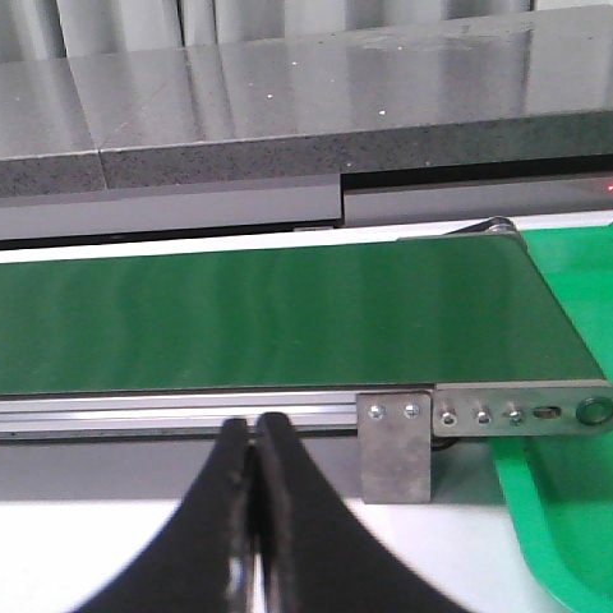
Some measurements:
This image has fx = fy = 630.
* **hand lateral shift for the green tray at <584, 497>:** 15.6 centimetres right
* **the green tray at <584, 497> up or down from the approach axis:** down
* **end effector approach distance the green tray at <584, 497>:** 15.3 centimetres
